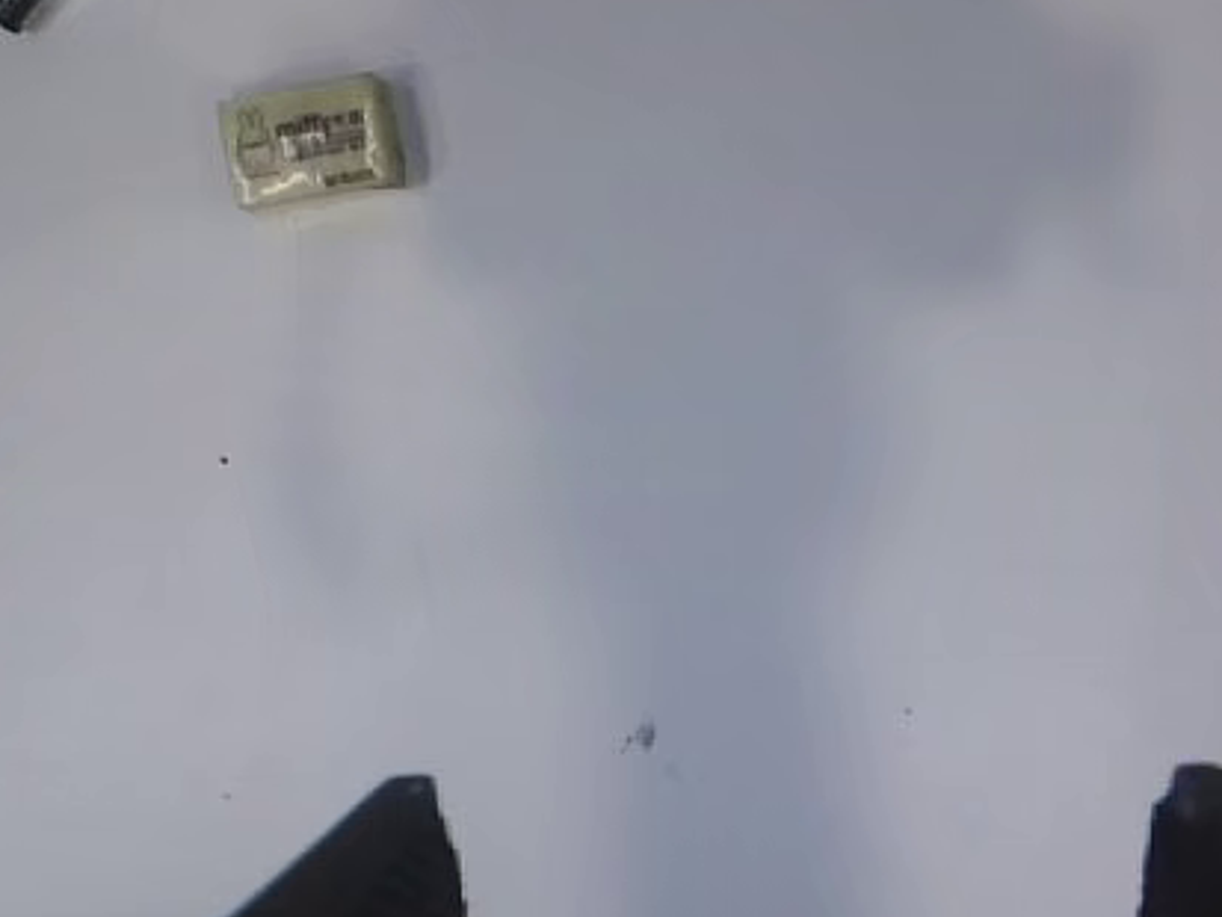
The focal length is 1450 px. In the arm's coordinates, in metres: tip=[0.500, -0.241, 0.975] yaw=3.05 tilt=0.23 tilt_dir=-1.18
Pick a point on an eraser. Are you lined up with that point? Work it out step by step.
Eraser: at (312, 143)
Spot straight below the gripper: (867, 434)
Gap right in the picture ≈ -0.111 m
Gap up in the picture ≈ 0.057 m
Picture right, in the arm's axes = (cos(yaw), sin(yaw)) = (cos(3.05), sin(3.05)) = (-0.996, 0.091)
Picture up, in the arm's axes = (-sin(yaw), cos(yaw)) = (-0.091, -0.996)
Move = gap right · picture right + gap up · picture up = -0.111 · (-0.996, 0.091) + 0.057 · (-0.091, -0.996) = (0.105, -0.067) m
New position = tip + move = (0.500, -0.241) + (0.105, -0.067) = (0.605, -0.308) m
Length of the move = √(0.105² + (-0.067)²) = 0.125 m
Lined up (within 0.02 m)? 0.125 ≥ 0.02, so no
